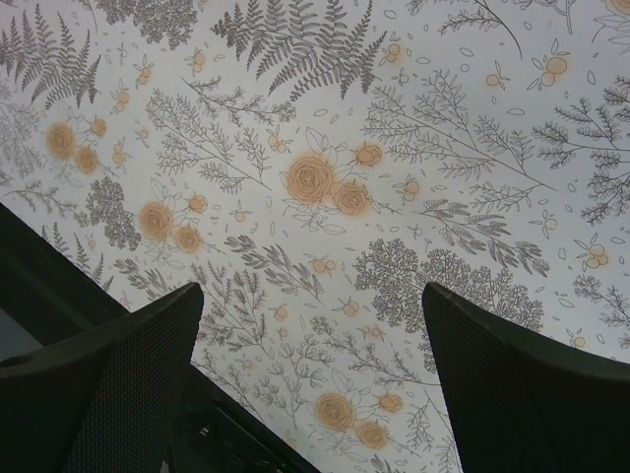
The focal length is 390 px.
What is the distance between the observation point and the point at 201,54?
1.159 ft

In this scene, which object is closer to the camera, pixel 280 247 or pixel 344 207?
pixel 344 207

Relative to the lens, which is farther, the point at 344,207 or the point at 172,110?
the point at 172,110

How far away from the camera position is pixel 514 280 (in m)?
0.303

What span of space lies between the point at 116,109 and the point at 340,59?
0.235 m

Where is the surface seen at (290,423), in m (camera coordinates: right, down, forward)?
(-0.024, 0.182, 0.384)

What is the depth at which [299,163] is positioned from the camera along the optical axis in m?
0.341

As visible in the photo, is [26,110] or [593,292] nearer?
[593,292]

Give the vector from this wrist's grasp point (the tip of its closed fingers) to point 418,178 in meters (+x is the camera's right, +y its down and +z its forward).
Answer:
(0.085, -0.069, 0.164)

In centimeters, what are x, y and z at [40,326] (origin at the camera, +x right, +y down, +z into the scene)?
(-33.7, 10.5, 46.9)

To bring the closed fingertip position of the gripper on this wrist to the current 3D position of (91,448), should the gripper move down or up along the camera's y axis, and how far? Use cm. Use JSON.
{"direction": "down", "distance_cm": 2.2}

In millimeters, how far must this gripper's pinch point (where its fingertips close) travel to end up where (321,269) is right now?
201

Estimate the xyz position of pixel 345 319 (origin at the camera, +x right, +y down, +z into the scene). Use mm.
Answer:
(27, 71, 350)

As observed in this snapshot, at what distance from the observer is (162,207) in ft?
1.283

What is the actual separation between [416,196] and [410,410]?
190 mm

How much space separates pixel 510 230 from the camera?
29.8cm

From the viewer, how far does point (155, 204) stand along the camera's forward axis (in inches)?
15.48

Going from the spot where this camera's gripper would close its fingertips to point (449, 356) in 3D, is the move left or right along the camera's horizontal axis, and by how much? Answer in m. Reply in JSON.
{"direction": "right", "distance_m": 0.043}

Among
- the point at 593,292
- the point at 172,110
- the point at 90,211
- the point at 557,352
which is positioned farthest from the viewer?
the point at 90,211

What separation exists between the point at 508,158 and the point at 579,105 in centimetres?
5.7

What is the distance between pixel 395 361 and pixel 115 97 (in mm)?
374

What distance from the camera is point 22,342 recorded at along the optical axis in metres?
0.485

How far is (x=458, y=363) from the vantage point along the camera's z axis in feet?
0.371

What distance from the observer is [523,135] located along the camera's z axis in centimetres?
28.6

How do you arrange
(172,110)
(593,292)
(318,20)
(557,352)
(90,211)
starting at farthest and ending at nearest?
1. (90,211)
2. (172,110)
3. (318,20)
4. (593,292)
5. (557,352)

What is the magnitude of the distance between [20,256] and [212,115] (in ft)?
1.021

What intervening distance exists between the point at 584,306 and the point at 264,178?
11.00 inches
